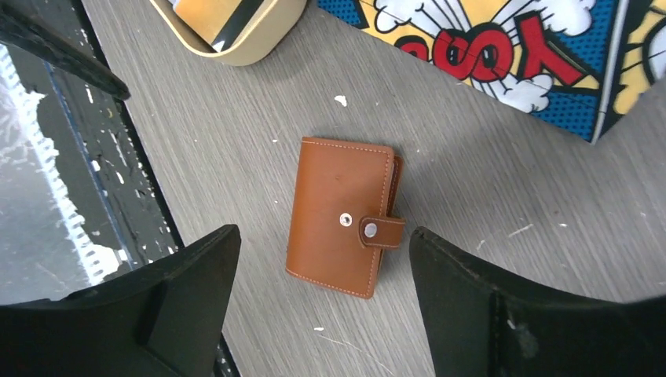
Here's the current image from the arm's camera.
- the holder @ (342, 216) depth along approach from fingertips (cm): 5.5
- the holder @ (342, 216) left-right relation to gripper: right
